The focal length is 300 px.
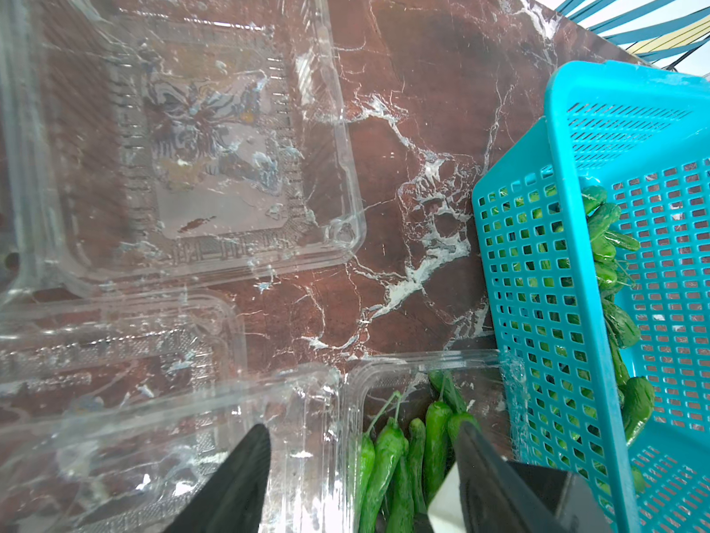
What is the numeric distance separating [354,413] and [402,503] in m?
0.062

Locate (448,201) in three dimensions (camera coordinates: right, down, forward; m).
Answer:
(0.082, -0.053, 0.259)

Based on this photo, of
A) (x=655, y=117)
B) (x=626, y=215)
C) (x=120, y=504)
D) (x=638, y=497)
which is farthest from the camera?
(x=626, y=215)

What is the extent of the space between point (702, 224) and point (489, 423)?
27.3 cm

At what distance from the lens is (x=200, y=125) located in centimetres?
19.1

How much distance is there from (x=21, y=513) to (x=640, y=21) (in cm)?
72.1

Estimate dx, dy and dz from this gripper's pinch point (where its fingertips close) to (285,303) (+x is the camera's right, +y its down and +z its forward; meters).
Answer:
(-0.048, -0.027, 0.106)

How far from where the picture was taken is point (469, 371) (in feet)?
0.831

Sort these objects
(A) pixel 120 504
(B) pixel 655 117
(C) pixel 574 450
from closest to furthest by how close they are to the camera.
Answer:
(A) pixel 120 504 < (C) pixel 574 450 < (B) pixel 655 117

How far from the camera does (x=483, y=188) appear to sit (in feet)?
0.808

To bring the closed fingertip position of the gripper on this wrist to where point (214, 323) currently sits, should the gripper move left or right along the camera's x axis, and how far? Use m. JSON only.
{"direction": "left", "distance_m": 0.088}

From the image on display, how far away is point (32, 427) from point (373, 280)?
0.200m

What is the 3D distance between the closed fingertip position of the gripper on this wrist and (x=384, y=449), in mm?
126

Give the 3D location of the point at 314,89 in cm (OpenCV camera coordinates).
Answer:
(-3.0, -12.3, 22.1)

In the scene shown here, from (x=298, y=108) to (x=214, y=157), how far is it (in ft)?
0.226

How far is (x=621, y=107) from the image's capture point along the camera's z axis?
210mm

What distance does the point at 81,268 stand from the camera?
163 millimetres

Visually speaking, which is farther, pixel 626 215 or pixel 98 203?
pixel 626 215

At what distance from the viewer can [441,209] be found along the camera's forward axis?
256 mm

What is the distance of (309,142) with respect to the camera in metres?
0.217

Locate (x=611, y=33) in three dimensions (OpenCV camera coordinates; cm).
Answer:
(35.4, -30.1, 40.1)

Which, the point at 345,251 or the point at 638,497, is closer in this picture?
the point at 345,251

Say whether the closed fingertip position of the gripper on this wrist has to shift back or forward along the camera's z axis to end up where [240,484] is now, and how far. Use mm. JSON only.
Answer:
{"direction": "back", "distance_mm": 23}

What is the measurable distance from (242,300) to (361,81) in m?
0.182

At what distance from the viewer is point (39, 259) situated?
0.157 metres

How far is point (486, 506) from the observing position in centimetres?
7.3

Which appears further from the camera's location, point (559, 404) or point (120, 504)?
point (559, 404)
